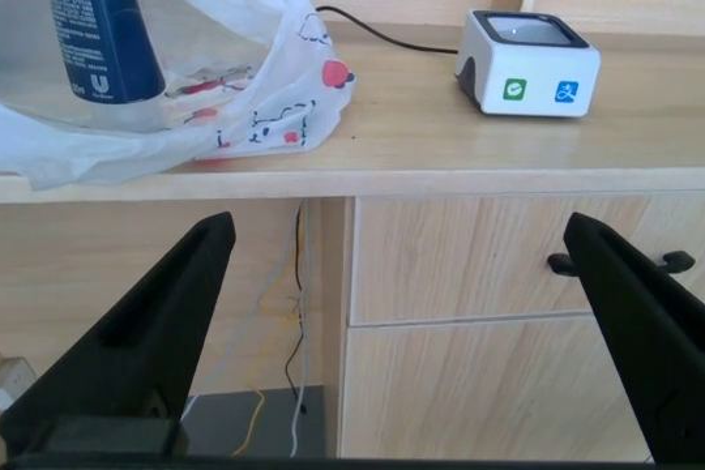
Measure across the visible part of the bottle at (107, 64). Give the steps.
Actual size ≈ 6.1 cm
Edge pixels: (68, 74), (153, 53)
Size in pixels = √((153 - 68)² + (74 - 53)²) = 88 px
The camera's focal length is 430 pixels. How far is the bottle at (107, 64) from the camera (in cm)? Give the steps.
Depth = focal length · actual size / size in pixels = 430 · 6.1 / 88 = 29.8 cm
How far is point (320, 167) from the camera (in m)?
0.283
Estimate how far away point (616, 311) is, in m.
0.104
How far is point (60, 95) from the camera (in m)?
0.353
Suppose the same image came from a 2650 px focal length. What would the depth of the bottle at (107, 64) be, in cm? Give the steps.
Depth = focal length · actual size / size in pixels = 2650 · 6.1 / 88 = 183.7 cm
